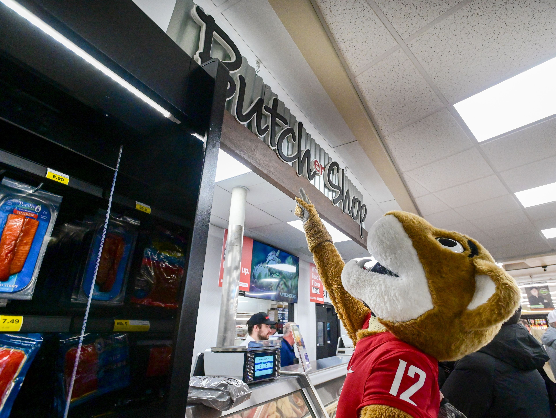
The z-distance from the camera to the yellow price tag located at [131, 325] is 0.87 metres.
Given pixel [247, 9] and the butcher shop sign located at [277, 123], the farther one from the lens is the butcher shop sign located at [277, 123].
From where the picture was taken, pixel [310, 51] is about 1.97 metres away.
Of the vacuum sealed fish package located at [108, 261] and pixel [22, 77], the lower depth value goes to pixel [22, 77].
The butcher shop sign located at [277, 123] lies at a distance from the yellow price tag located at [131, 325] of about 1.60 metres.
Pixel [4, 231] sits 0.78 metres from the camera.
